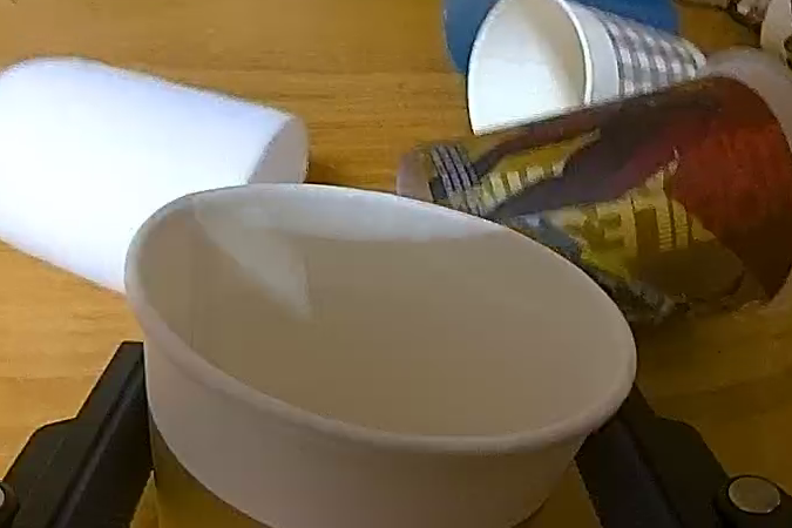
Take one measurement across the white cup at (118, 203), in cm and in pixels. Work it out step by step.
Real size ≈ 5.8 cm
Edges: (98, 283), (151, 76)
Size in pixels = √((151 - 98)² + (283 - 76)²) = 214 px
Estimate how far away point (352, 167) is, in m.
0.265
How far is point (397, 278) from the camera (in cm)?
11.3
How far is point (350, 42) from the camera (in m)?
0.339
